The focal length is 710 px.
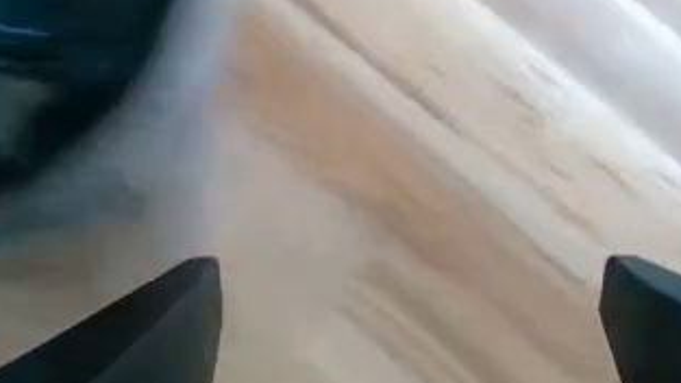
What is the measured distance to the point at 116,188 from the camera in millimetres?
216

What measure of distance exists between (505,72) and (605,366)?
0.104 meters

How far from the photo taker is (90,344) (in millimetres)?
76

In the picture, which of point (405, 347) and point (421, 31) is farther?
point (421, 31)

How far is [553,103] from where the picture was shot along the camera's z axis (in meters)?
0.248

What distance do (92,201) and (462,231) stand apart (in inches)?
4.56

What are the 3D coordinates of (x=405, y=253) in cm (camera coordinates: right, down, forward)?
(2.1, 2.0, 22.7)

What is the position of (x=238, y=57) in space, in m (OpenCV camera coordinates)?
(-0.033, -0.044, 0.232)

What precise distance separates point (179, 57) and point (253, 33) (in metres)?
0.026

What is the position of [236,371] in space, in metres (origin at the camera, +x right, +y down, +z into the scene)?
(-0.030, 0.052, 0.210)

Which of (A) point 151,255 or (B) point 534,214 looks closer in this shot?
(A) point 151,255

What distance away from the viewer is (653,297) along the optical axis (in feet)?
0.298

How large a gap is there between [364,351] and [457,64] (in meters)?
0.102

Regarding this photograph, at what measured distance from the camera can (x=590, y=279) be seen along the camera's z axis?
0.235 m

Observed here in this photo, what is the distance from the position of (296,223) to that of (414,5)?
0.088 m

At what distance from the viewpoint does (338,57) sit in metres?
0.238

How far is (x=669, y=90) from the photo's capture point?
0.842 feet

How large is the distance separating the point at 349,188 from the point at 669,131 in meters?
0.120

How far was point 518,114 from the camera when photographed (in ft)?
0.802

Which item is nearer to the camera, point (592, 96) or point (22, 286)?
point (22, 286)

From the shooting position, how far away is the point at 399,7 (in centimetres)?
24.6
